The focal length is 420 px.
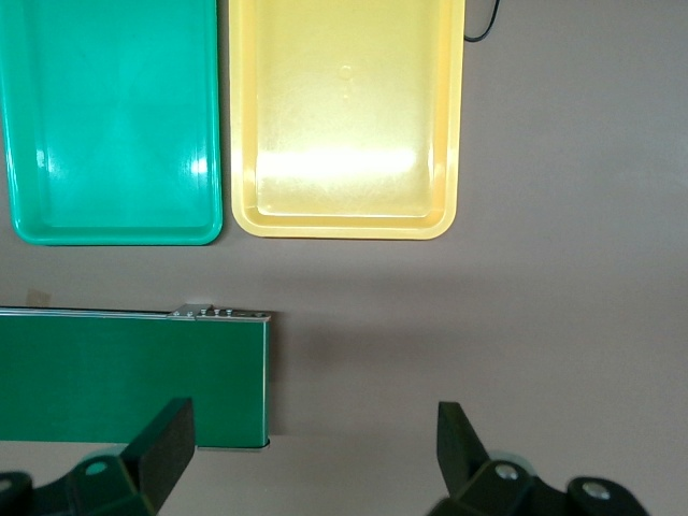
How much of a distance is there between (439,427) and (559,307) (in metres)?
0.45

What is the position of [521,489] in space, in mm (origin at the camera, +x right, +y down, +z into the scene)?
(41, 54, 98)

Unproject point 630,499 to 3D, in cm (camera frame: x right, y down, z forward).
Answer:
(6.5, 5.5, 9.4)

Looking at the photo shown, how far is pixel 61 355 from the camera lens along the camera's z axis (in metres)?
0.47

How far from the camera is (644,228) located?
518mm

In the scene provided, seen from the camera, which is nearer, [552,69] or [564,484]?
[552,69]

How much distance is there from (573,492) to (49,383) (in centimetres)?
54.6

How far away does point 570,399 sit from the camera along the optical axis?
54.3 centimetres

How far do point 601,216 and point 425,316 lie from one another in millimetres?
253

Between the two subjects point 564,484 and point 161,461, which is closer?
point 161,461

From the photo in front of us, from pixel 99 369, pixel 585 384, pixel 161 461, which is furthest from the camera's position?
pixel 585 384

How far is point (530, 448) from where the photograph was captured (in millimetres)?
551

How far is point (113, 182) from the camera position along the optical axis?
51.1 cm

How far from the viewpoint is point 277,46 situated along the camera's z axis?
0.49 m

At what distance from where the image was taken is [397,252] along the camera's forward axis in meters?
0.52

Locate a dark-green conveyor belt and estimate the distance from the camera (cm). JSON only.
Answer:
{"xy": [130, 376], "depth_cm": 46.8}

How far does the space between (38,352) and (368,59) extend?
50.8cm

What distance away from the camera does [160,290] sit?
0.53 meters

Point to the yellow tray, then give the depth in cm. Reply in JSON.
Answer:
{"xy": [344, 109], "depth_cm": 50.0}
